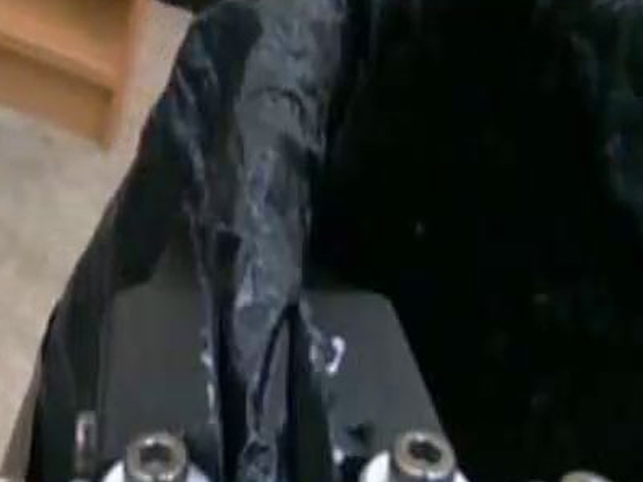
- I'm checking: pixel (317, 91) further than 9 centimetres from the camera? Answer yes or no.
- Yes
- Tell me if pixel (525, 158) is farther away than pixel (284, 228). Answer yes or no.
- Yes
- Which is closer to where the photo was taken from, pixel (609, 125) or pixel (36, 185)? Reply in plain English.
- pixel (609, 125)
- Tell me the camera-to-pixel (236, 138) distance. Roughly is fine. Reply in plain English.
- Estimated at 13 centimetres.
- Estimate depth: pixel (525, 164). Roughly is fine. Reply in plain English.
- About 24 centimetres from the camera.
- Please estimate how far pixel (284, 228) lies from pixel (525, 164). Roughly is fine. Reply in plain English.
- ~13 centimetres
